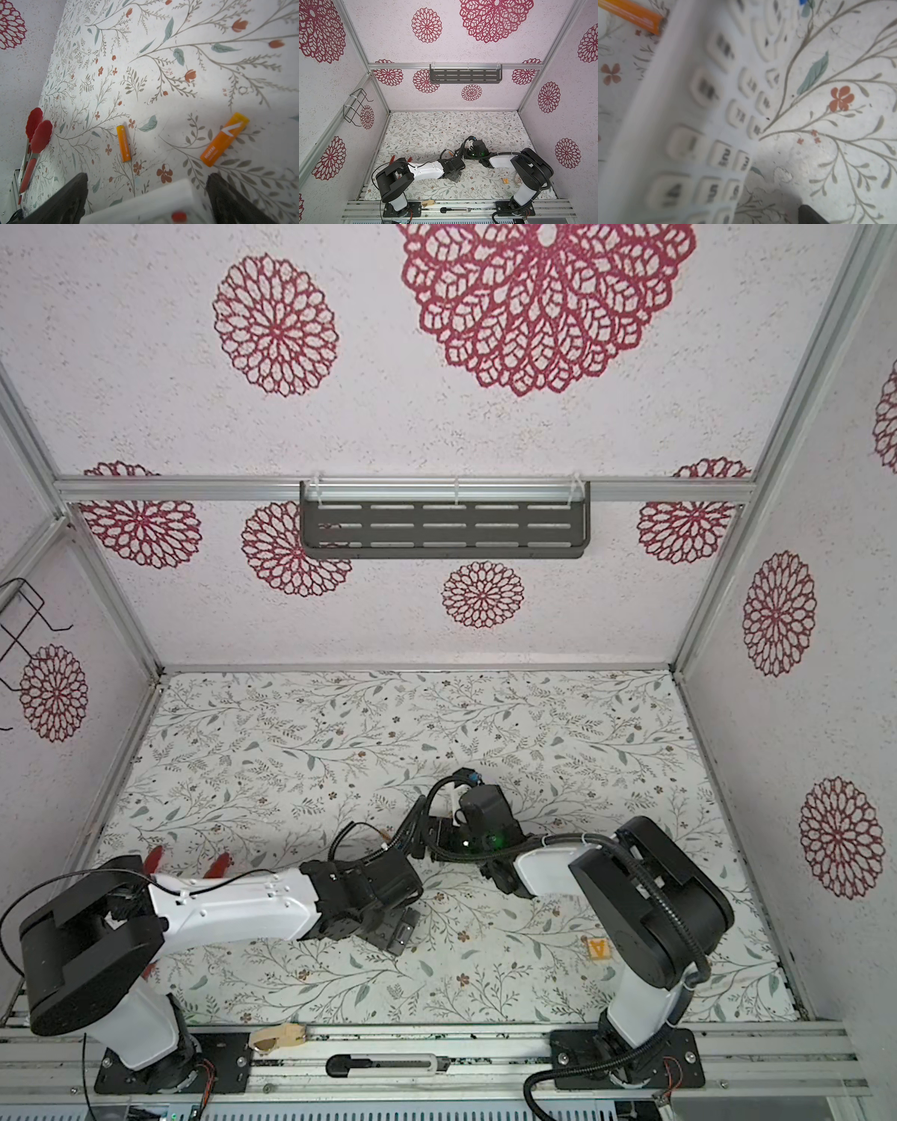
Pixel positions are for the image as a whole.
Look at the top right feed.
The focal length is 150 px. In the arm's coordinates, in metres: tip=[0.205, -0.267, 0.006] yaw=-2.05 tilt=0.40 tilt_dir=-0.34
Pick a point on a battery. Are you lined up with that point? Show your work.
Battery: pixel (628, 14)
Spot straight below the gripper: (728, 210)
Error right in the picture ≈ -0.057 m
Error up in the picture ≈ 0.115 m
Picture right, in the arm's axes = (cos(yaw), sin(yaw)) = (cos(-2.05), sin(-2.05)) = (-0.461, -0.887)
Picture up, in the arm's axes = (-sin(yaw), cos(yaw)) = (0.887, -0.461)
Move = error right × picture right + error up × picture up = -0.057 × (-0.461, -0.887) + 0.115 × (0.887, -0.461) = (0.128, -0.002) m
Target = tip + move = (0.205, -0.267) + (0.128, -0.002) = (0.333, -0.269) m
Distance to move = √(0.128² + (-0.002)²) = 0.128 m
Lined up (within 0.02 m)? 0.128 ≥ 0.02, so no
